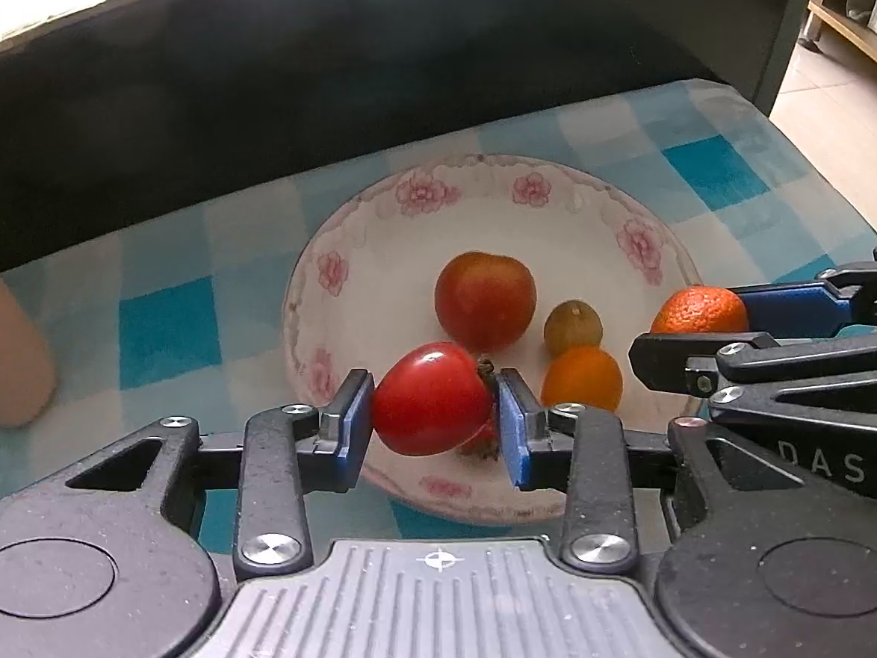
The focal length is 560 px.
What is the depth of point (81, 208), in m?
0.269
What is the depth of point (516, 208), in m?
0.281
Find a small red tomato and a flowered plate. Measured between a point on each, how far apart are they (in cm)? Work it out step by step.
Small red tomato: at (434, 399), depth ~ 13.3 cm
Flowered plate: at (359, 291), depth ~ 25.2 cm
Gap across the image ~ 3.9 cm
Depth gap = 25.2 - 13.3 = 11.9 cm
Total distance = sqrt(gap across the image**2 + depth gap**2) = sqrt(3.9**2 + 11.9**2) = 12.5 cm
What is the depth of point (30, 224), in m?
0.260
